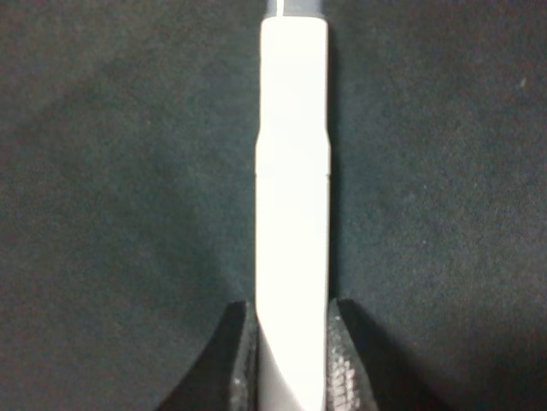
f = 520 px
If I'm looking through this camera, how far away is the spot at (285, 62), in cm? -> 11.4 centimeters
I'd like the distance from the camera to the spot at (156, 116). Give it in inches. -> 5.0 inches
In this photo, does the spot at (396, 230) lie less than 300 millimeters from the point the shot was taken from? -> yes
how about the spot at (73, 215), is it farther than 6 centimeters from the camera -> yes
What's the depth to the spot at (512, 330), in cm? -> 13.1 centimeters
